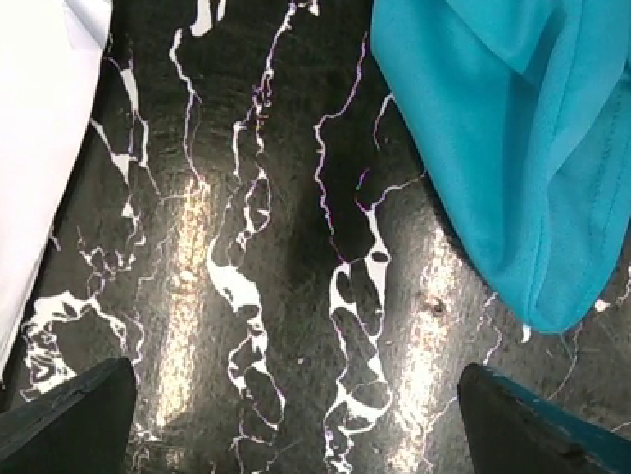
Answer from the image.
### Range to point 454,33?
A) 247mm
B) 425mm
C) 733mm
A) 247mm

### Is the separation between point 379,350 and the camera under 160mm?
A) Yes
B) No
B) No

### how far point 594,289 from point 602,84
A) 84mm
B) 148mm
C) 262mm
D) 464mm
A) 84mm

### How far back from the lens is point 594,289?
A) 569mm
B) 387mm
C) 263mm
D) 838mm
C) 263mm

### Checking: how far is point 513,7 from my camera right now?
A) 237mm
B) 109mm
A) 237mm

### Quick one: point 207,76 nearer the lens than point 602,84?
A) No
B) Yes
A) No

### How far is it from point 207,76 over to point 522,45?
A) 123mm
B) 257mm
A) 123mm

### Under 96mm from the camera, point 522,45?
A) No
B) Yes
A) No

